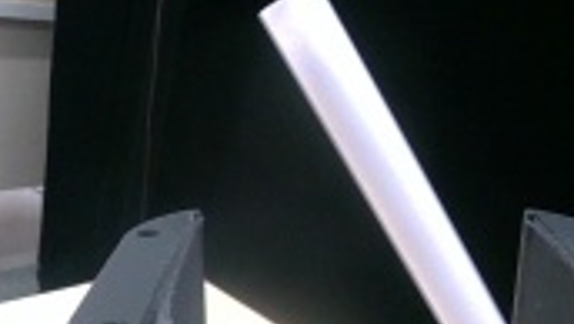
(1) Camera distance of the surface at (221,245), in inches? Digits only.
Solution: 65.2
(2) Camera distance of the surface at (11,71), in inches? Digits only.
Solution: 65.6
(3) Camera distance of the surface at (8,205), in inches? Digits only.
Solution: 76.2
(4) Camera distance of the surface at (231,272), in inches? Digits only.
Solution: 64.7
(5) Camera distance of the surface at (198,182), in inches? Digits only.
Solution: 66.4
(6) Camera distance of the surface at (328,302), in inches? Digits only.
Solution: 57.7
